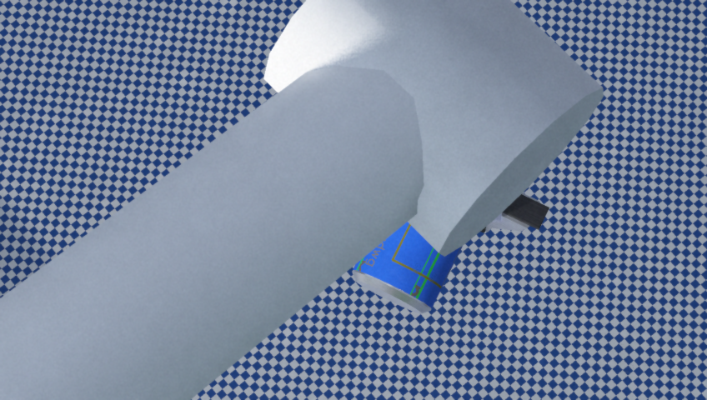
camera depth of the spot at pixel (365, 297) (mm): 2064
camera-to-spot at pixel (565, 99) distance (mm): 651
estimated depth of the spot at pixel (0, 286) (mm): 2066
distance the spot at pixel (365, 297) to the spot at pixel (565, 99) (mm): 1424
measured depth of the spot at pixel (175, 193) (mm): 622
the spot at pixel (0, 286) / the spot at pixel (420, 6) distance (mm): 1501
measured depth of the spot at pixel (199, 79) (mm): 2141
